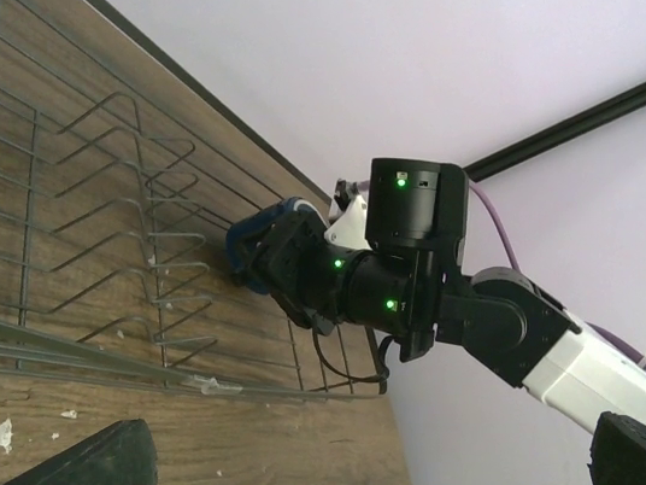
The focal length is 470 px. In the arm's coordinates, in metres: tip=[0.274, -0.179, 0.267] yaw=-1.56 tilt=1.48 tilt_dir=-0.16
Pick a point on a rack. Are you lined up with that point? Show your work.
Rack: at (106, 215)
Spot straight below the gripper: left of the image
Offset right in the image ≈ -0.011 m (as if seen from straight overhead; perspective puts the point's pixel right of the landing spot)
Offset up in the image ≈ 0.298 m
Image right, in the arm's axes = (cos(yaw), sin(yaw)) = (cos(-1.56), sin(-1.56)) = (0.011, -1.000)
Image up, in the arm's axes = (-sin(yaw), cos(yaw)) = (1.000, 0.011)
Move = offset right × image right + offset up × image up = -0.011 × (0.011, -1.000) + 0.298 × (1.000, 0.011) = (0.298, 0.014) m
Target = tip + move = (0.274, -0.179) + (0.298, 0.014) = (0.572, -0.165) m
Distance to move = √(0.298² + 0.014²) = 0.298 m
Lined up (within 0.02 m)? 0.298 ≥ 0.02, so no
